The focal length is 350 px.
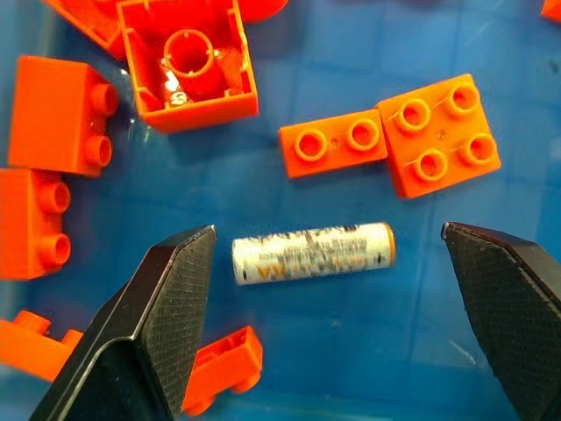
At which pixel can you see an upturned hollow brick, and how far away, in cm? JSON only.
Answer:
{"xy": [185, 60], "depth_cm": 9.9}

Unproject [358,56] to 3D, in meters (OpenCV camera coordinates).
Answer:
(0.027, -0.051, 0.114)

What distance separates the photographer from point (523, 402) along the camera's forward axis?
2.60 inches

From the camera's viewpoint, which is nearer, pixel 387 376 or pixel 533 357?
pixel 533 357

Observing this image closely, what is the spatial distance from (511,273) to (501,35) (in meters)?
0.094

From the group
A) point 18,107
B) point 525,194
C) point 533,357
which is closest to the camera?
point 533,357

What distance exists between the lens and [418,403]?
115mm

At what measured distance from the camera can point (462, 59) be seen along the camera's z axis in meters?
0.117

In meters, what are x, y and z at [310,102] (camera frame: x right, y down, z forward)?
(0.011, -0.035, 0.112)

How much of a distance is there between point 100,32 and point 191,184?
5.1 cm

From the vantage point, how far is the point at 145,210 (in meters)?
0.110

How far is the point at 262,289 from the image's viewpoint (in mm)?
113

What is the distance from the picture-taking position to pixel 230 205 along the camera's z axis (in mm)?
112

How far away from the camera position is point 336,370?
114 mm

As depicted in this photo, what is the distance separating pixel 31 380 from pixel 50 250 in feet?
0.138

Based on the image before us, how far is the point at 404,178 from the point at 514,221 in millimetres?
45

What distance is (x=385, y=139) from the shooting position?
0.359 feet
